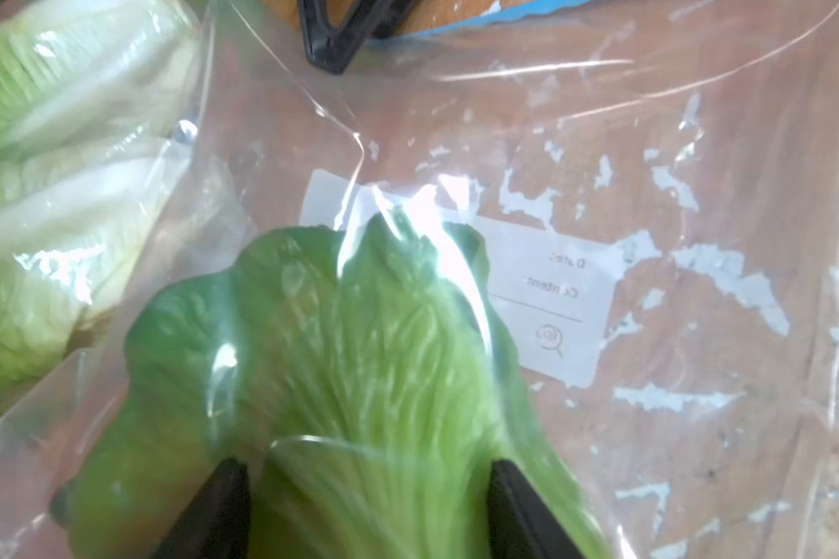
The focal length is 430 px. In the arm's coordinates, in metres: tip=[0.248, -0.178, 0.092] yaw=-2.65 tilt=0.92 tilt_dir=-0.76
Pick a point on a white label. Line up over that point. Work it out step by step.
White label: pixel (555, 275)
Where the gripper would land: (451, 458)
Offset right in the picture: about 0.045 m
Offset up in the picture: about 0.062 m
Picture right, in the arm's axes = (cos(yaw), sin(yaw)) = (cos(-2.65), sin(-2.65)) = (-0.882, -0.472)
Picture up, in the arm's axes = (-sin(yaw), cos(yaw)) = (0.472, -0.882)
Move = offset right * picture right + offset up * picture up = 0.045 * (-0.882, -0.472) + 0.062 * (0.472, -0.882) = (-0.010, -0.076) m
Goal = tip + move = (0.248, -0.178) + (-0.010, -0.076) = (0.238, -0.254) m
Distance to move = sqrt((-0.010)^2 + (-0.076)^2) = 0.077 m
Already lined up (within 0.02 m)? 0.077 >= 0.02, so no
